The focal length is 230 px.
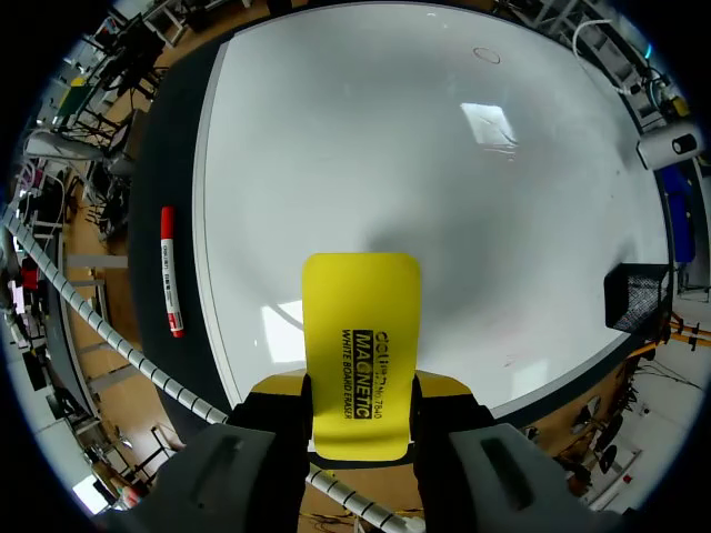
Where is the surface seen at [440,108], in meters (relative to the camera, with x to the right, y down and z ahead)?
(0.076, -0.158, 0.177)

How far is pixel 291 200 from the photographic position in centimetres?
18.3

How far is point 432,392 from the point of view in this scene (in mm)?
79

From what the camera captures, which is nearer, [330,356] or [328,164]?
[330,356]

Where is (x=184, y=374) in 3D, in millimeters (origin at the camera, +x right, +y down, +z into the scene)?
(-207, 121, 197)

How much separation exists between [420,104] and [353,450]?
26.7 cm

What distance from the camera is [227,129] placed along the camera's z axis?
184 millimetres

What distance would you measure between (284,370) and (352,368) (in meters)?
0.127

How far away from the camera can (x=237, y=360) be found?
0.187 metres

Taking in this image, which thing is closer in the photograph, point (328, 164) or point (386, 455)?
point (386, 455)

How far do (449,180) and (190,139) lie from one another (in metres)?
0.290

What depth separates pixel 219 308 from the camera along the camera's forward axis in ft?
0.614

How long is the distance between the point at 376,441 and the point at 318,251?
140 millimetres

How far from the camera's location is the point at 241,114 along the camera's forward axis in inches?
7.23

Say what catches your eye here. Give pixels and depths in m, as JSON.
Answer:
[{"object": "eraser", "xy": [361, 350], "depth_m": 0.088}]

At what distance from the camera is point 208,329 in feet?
0.617

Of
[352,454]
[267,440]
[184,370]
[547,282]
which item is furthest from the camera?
[184,370]

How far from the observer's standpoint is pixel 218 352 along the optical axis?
188 millimetres
